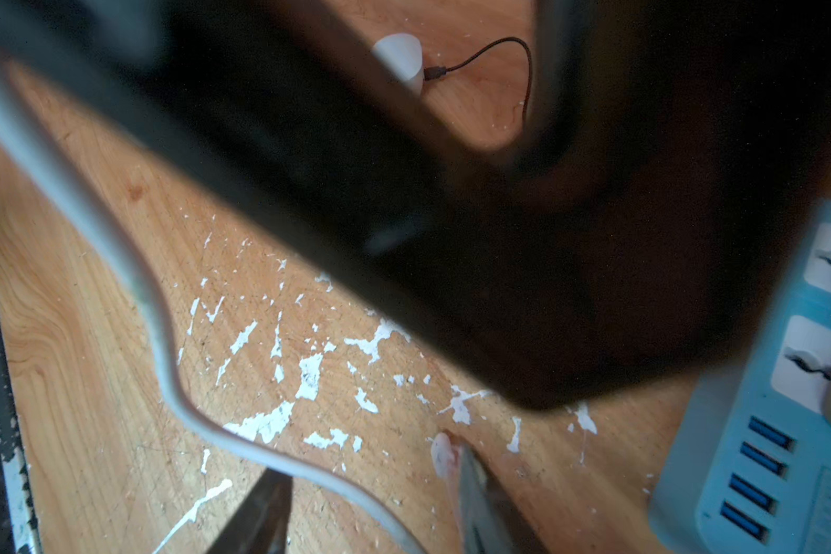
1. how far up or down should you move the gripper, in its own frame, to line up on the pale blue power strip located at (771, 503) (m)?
0.029 m down
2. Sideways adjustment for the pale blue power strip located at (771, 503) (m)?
0.130 m right
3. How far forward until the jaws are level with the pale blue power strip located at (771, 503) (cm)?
about 1.1 cm
